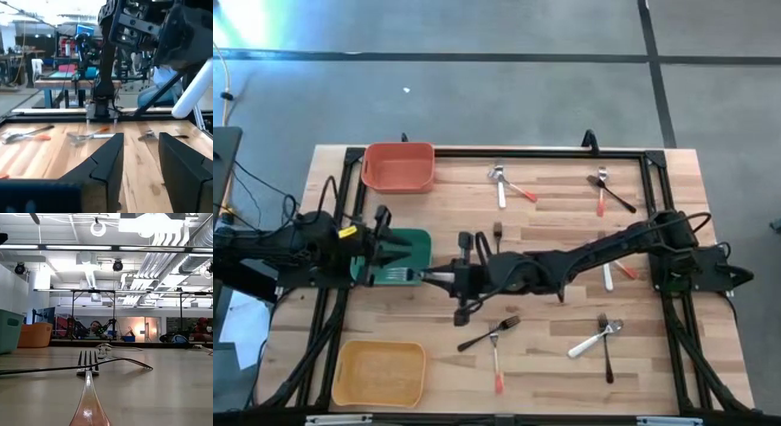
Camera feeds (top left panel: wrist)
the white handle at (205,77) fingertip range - 9.4 cm.
